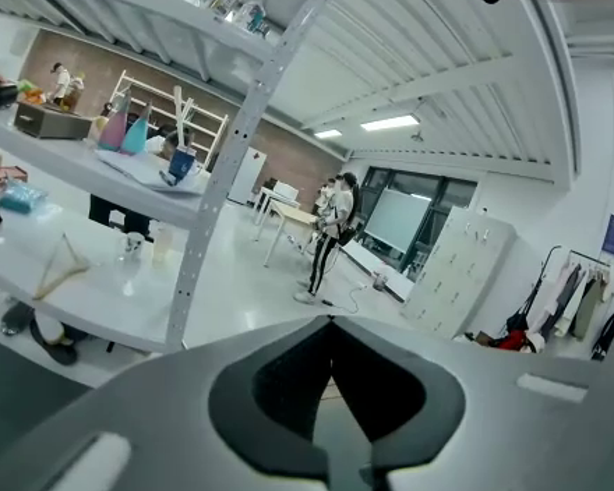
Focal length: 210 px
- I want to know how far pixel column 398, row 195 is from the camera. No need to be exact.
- 15 feet.
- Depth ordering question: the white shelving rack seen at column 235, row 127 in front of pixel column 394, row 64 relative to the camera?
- Yes.
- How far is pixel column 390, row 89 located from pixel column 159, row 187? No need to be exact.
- 10 feet.
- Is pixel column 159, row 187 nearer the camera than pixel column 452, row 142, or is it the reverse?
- Pixel column 159, row 187.
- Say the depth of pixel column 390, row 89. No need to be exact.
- 7 feet.
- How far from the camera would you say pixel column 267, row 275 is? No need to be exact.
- 9 feet.
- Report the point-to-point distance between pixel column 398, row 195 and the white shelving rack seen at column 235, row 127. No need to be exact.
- 15 feet.
